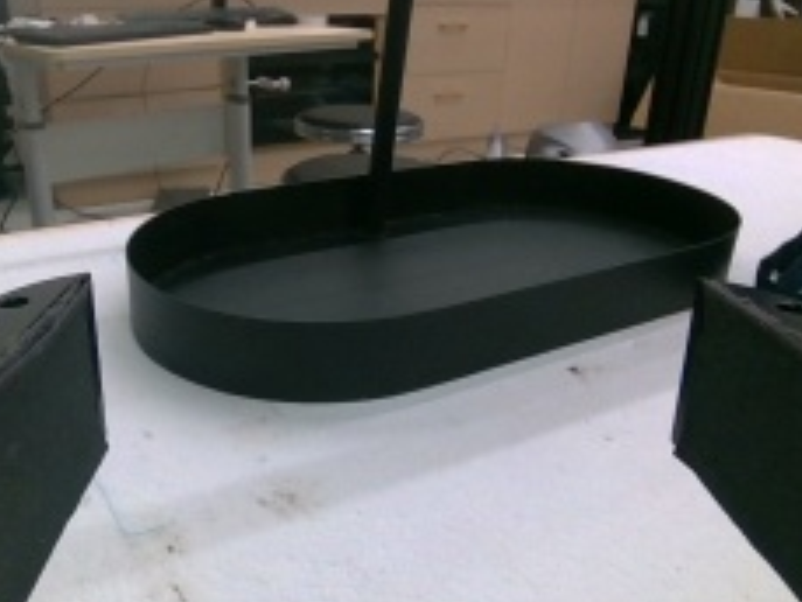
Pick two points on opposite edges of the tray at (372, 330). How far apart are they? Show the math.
True span: about 25.0 cm
Edge pixels: (131, 318), (732, 238)
Span in the image = sqrt((732 - 131)^2 + (318 - 238)^2) = 606 px
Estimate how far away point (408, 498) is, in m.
0.214
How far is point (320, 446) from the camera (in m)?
0.238
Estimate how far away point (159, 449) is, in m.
0.235
